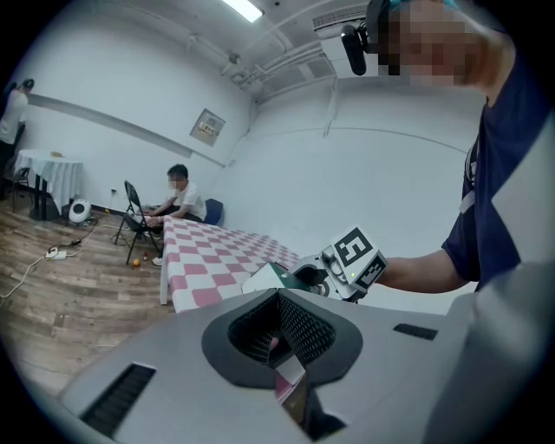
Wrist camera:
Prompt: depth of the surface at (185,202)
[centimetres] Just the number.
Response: 132.1

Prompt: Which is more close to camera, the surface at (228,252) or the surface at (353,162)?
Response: surface at (228,252)

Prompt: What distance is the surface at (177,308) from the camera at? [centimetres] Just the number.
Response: 24.7

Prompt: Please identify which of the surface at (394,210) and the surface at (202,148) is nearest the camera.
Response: surface at (394,210)

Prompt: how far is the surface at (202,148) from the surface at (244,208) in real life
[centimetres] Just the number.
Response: 139.1

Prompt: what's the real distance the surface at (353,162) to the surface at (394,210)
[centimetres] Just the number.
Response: 53.2

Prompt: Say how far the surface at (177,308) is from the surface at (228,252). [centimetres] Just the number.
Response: 41.4

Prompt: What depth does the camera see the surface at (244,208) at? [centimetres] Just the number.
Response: 178.7

